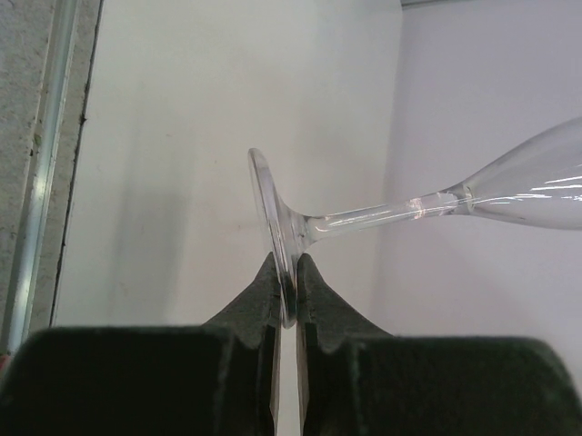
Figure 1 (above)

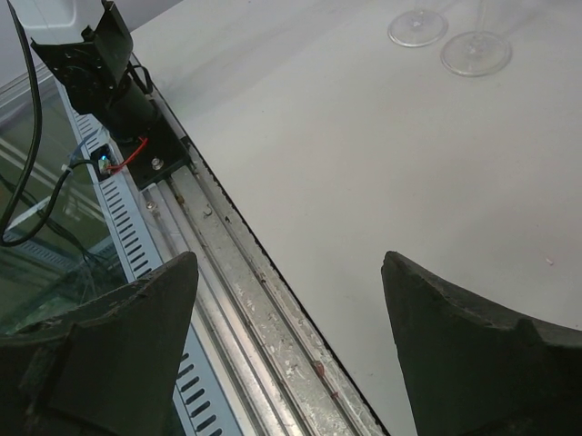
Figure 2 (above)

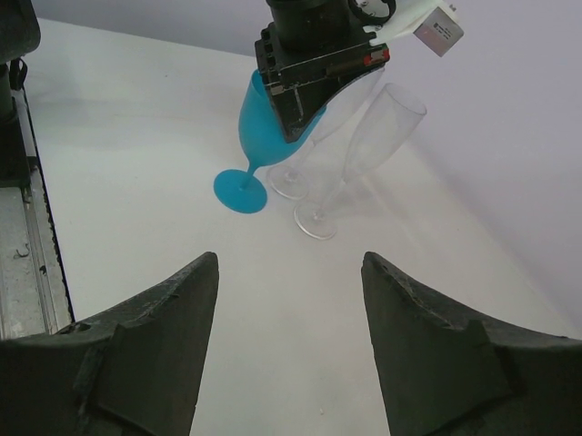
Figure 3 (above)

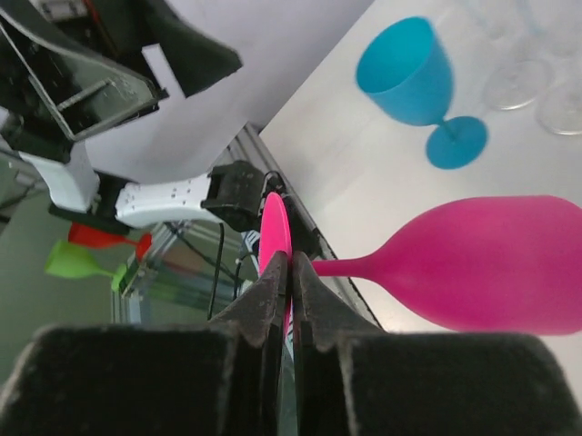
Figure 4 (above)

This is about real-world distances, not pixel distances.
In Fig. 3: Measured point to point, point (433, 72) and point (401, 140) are 49.8 cm apart.
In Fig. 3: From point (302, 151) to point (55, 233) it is 38.6 cm.
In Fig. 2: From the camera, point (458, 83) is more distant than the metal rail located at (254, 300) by 6.3 cm.
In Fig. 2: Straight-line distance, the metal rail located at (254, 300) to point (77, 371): 25.7 cm.
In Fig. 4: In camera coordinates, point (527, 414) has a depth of 3.0 cm.
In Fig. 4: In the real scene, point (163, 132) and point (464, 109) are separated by 57.4 cm, point to point.
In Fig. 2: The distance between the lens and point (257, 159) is 39.6 cm.
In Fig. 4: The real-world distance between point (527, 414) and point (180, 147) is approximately 81.4 cm.
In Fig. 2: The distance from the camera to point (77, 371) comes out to 6.4 cm.
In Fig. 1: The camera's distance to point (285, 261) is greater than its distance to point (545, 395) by 9.8 cm.
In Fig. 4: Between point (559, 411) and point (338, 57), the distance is 71.7 cm.
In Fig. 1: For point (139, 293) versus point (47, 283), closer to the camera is point (47, 283).
